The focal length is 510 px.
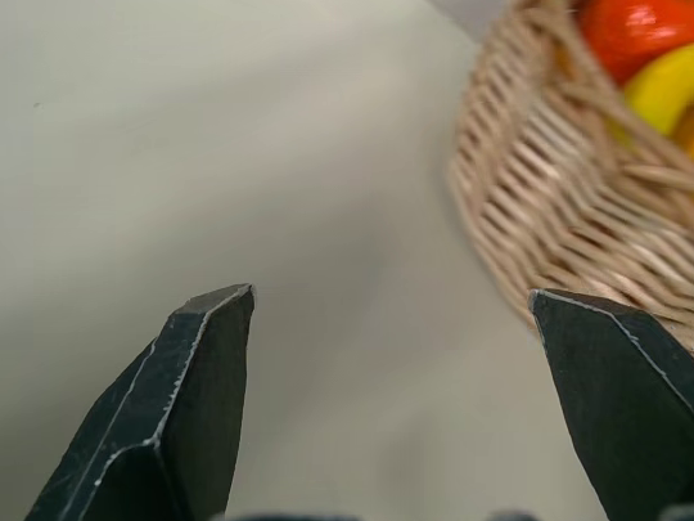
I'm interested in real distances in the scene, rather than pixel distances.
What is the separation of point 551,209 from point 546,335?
9.1 cm

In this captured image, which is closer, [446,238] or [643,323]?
[643,323]

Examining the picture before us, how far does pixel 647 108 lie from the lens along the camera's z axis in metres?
0.177

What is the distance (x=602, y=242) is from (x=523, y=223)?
0.032 metres

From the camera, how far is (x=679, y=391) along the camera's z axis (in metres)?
0.063

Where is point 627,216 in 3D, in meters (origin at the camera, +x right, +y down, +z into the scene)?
(0.086, -0.013, 0.152)

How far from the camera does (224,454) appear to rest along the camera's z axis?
7.6cm

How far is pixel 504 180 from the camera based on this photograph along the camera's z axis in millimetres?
193

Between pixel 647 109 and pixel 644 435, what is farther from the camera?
pixel 647 109

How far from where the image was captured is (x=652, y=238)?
150 mm

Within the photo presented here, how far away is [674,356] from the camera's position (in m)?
0.068

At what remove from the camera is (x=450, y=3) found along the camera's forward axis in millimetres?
318

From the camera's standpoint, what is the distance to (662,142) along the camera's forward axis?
138 mm

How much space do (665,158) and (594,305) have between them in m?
0.081

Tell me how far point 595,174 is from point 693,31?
0.364 ft

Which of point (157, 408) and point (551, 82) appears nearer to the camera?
point (157, 408)

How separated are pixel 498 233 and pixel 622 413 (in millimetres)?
138

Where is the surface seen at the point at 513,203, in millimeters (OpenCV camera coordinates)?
(64, -22, 193)

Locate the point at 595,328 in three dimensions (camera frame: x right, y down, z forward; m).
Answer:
(0.040, 0.011, 0.080)

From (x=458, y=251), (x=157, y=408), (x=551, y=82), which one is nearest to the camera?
(x=157, y=408)

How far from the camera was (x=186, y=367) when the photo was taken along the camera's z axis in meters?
0.067

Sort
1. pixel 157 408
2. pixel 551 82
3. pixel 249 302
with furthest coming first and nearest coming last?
pixel 551 82
pixel 249 302
pixel 157 408
